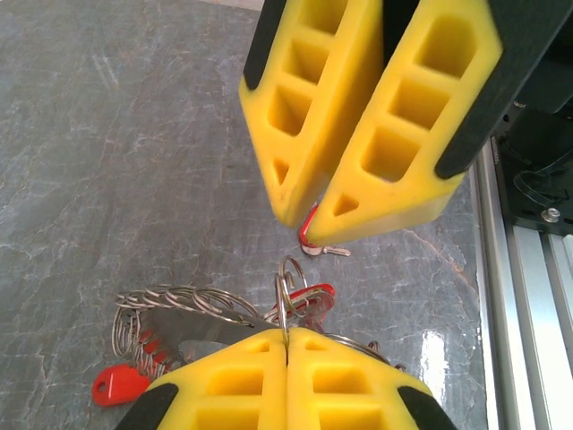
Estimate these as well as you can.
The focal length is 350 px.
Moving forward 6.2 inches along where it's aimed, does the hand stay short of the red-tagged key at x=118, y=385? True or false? false
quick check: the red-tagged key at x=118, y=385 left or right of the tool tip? left
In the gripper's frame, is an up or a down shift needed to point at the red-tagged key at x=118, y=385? down
